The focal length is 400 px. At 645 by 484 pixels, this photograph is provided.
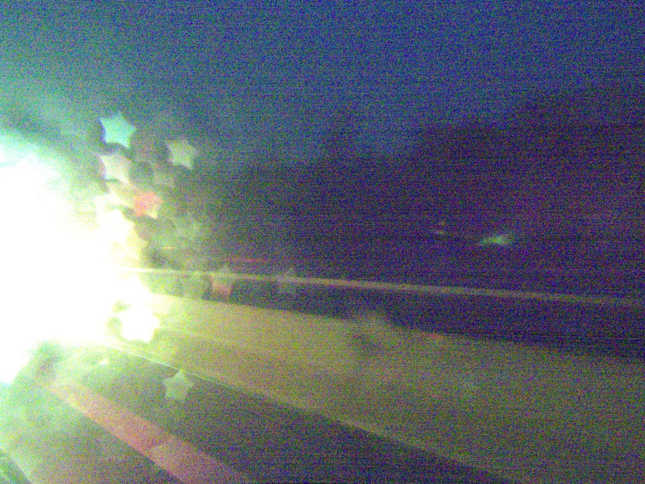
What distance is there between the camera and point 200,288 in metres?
7.81

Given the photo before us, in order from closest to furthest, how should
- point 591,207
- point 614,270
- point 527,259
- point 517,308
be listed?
point 517,308 < point 614,270 < point 527,259 < point 591,207

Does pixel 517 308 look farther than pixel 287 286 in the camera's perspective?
No

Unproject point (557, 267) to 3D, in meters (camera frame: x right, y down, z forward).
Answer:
(10.54, 1.11, 18.64)

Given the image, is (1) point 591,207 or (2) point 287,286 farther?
(1) point 591,207

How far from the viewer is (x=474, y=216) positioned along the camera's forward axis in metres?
33.2

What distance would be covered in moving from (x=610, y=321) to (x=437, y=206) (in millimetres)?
37103

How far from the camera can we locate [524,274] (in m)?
19.5

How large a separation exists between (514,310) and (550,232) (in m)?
31.1

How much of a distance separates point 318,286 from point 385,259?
915 inches

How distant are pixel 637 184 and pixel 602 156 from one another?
2769 millimetres

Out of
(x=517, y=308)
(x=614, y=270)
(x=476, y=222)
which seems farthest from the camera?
(x=476, y=222)

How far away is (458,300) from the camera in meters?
4.72

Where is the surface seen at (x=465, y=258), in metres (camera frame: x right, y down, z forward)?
(9.07, 1.05, 26.05)

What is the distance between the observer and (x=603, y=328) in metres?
3.89

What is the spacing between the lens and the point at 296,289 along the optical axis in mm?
6250

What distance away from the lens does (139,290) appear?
928cm

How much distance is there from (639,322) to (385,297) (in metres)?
2.54

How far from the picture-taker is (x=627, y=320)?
3791mm

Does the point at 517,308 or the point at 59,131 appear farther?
the point at 517,308

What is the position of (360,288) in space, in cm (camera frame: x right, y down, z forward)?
(52, 62, 555)

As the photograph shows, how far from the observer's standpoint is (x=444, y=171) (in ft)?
109

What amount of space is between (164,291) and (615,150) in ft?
101
